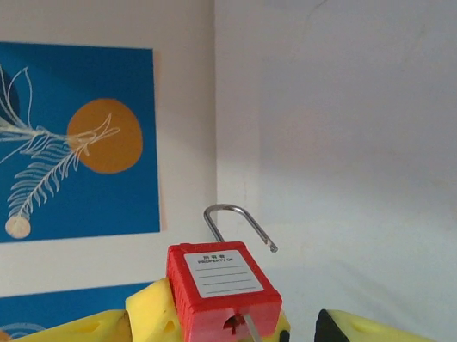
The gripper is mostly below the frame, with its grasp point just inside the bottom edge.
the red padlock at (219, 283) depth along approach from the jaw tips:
4.0 cm.
